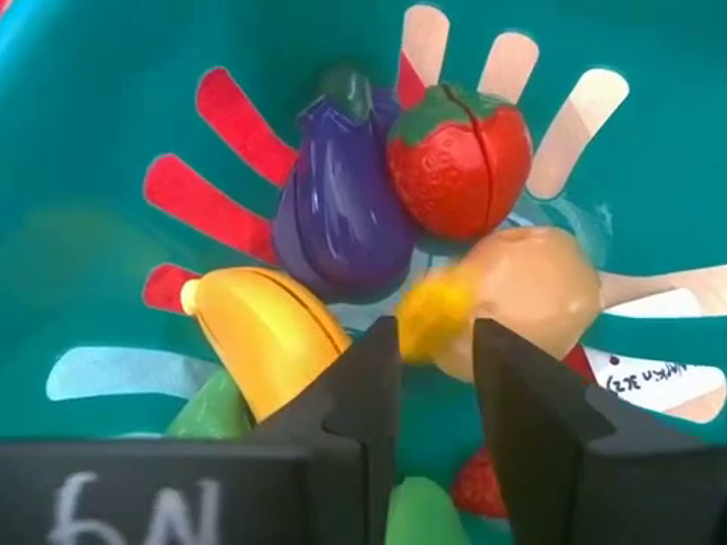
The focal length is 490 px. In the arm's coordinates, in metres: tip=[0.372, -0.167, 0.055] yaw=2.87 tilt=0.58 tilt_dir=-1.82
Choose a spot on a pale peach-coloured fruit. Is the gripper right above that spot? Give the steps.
Pale peach-coloured fruit: at (530, 295)
Going straight down, the gripper lands at: (424, 358)
Offset right in the picture ≈ 0.030 m
Offset up in the picture ≈ 0.017 m
Picture right, in the arm's axes = (cos(yaw), sin(yaw)) = (cos(2.87), sin(2.87)) = (-0.963, 0.268)
Picture up, in the arm's axes = (-sin(yaw), cos(yaw)) = (-0.268, -0.963)
Move = offset right × picture right + offset up × picture up = 0.030 × (-0.963, 0.268) + 0.017 × (-0.268, -0.963) = (-0.033, -0.008) m
Goal = tip + move = (0.372, -0.167) + (-0.033, -0.008) = (0.339, -0.175) m
Distance to move = √((-0.033)² + (-0.008)²) = 0.034 m
Lined up (within 0.02 m)? 0.034 ≥ 0.02, so no
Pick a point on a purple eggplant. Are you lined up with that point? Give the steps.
Purple eggplant: at (344, 205)
Going straight down, the gripper lands at: (424, 358)
Offset right in the picture ≈ -0.023 m
Offset up in the picture ≈ 0.045 m
Picture right, in the arm's axes = (cos(yaw), sin(yaw)) = (cos(2.87), sin(2.87)) = (-0.963, 0.268)
Picture up, in the arm's axes = (-sin(yaw), cos(yaw)) = (-0.268, -0.963)
Move = offset right × picture right + offset up × picture up = -0.023 × (-0.963, 0.268) + 0.045 × (-0.268, -0.963) = (0.010, -0.049) m
Goal = tip + move = (0.372, -0.167) + (0.010, -0.049) = (0.382, -0.216) m
Distance to move = √(0.010² + (-0.049)²) = 0.050 m
Lined up (within 0.02 m)? 0.050 ≥ 0.02, so no
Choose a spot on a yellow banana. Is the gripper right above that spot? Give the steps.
Yellow banana: at (268, 336)
Going straight down, the gripper lands at: (424, 358)
Offset right in the picture ≈ -0.043 m
Offset up in the picture ≈ 0.006 m
Picture right, in the arm's axes = (cos(yaw), sin(yaw)) = (cos(2.87), sin(2.87)) = (-0.963, 0.268)
Picture up, in the arm's axes = (-sin(yaw), cos(yaw)) = (-0.268, -0.963)
Move = offset right × picture right + offset up × picture up = -0.043 × (-0.963, 0.268) + 0.006 × (-0.268, -0.963) = (0.040, -0.017) m
Goal = tip + move = (0.372, -0.167) + (0.040, -0.017) = (0.412, -0.184) m
Distance to move = √(0.040² + (-0.017)²) = 0.043 m
Lined up (within 0.02 m)? 0.043 ≥ 0.02, so no
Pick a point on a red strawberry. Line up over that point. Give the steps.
Red strawberry: at (461, 152)
Going straight down, the gripper lands at: (424, 358)
Offset right in the picture ≈ 0.011 m
Offset up in the picture ≈ 0.058 m
Picture right, in the arm's axes = (cos(yaw), sin(yaw)) = (cos(2.87), sin(2.87)) = (-0.963, 0.268)
Picture up, in the arm's axes = (-sin(yaw), cos(yaw)) = (-0.268, -0.963)
Move = offset right × picture right + offset up × picture up = 0.011 × (-0.963, 0.268) + 0.058 × (-0.268, -0.963) = (-0.026, -0.053) m
Goal = tip + move = (0.372, -0.167) + (-0.026, -0.053) = (0.346, -0.220) m
Distance to move = √((-0.026)² + (-0.053)²) = 0.059 m
Lined up before the move (within 0.02 m)? 0.059 ≥ 0.02, so no
